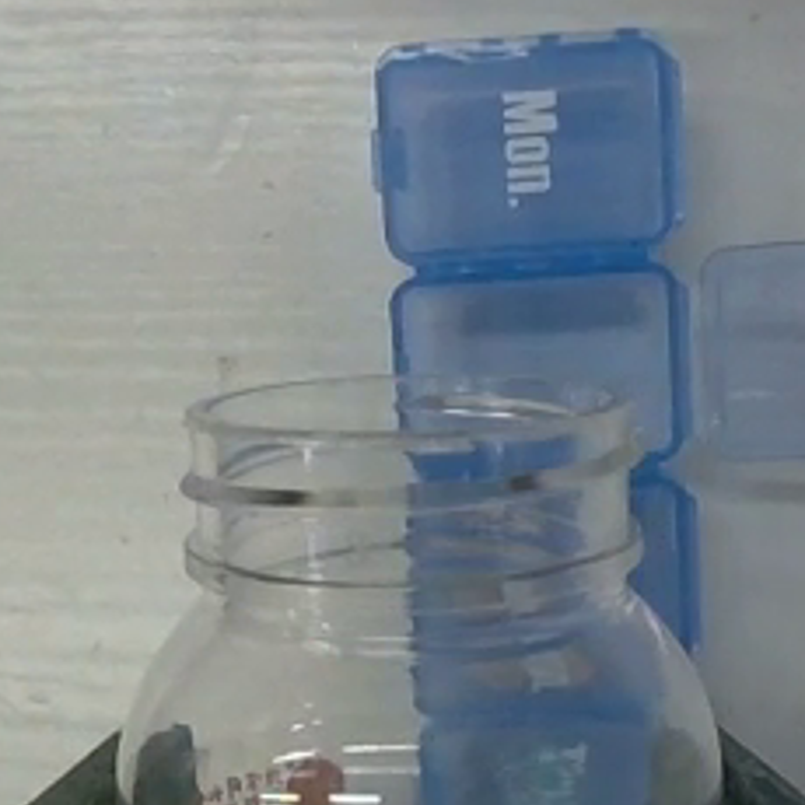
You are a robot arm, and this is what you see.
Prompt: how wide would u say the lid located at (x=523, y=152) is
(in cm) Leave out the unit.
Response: 3.9

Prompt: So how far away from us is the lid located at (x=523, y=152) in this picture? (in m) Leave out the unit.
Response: 0.176

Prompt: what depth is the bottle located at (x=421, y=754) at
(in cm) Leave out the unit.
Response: 9.4

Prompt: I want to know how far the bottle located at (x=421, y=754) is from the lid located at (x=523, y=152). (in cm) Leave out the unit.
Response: 10.6

